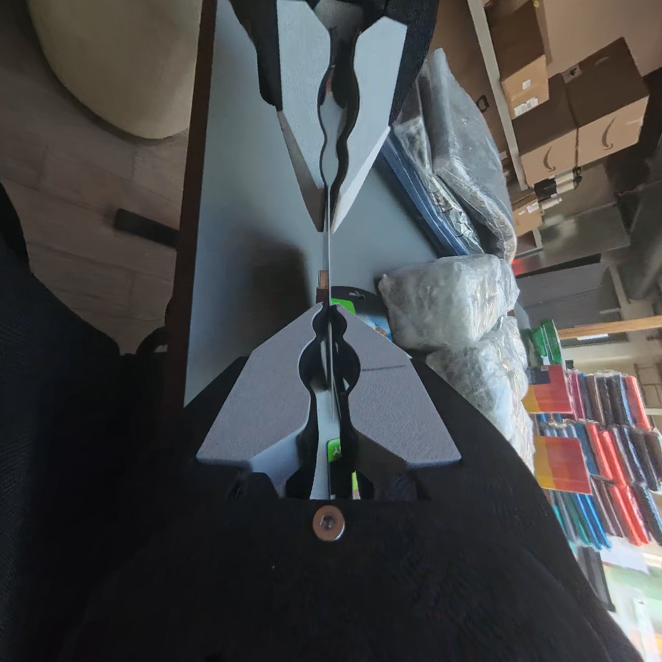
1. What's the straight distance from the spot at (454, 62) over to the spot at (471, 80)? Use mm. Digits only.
220
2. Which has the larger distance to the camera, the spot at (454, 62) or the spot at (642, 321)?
spot at (642, 321)
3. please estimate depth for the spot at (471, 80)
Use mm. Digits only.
2291
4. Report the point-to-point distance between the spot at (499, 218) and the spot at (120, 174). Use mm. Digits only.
1167
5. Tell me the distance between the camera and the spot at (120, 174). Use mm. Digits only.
950
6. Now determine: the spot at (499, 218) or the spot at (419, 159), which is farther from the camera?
spot at (499, 218)
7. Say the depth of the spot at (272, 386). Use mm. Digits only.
85
